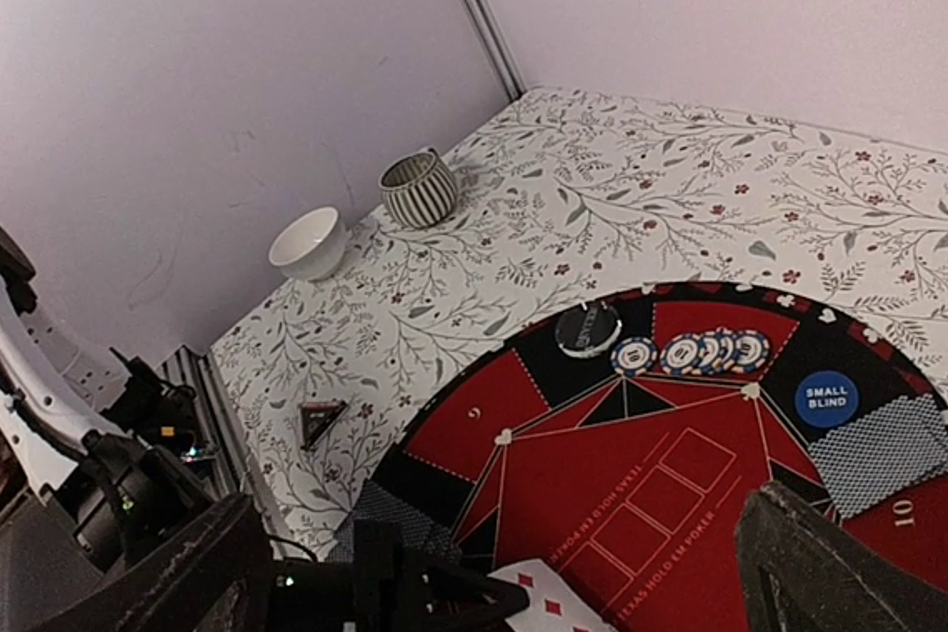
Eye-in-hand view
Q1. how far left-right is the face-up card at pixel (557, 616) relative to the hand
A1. Right by 3.5cm.

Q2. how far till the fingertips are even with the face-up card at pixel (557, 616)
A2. 9.9cm.

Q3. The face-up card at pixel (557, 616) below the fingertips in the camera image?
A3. Yes.

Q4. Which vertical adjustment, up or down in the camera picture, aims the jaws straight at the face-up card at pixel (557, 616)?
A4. Down.

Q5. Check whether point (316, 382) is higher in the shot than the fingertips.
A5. Yes.

